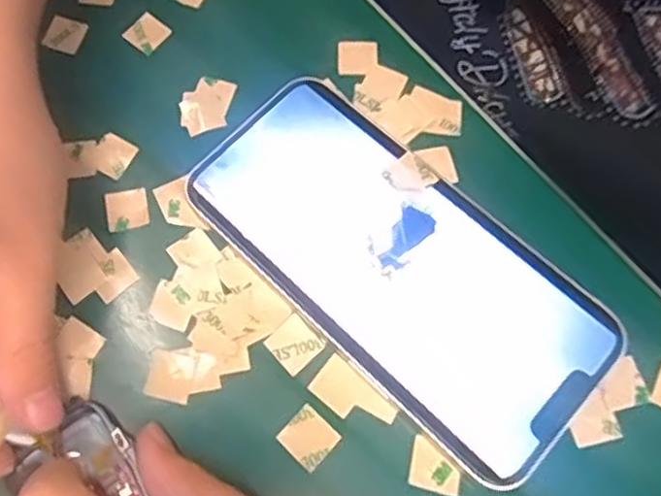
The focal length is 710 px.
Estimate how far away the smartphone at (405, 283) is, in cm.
24.5
